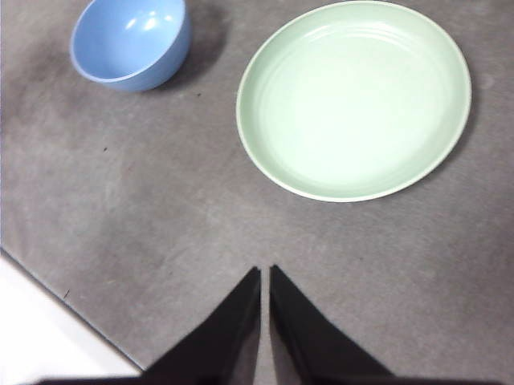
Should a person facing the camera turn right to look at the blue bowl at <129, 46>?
yes

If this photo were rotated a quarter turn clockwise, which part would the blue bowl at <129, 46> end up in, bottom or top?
top

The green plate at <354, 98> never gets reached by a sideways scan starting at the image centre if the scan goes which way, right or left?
left

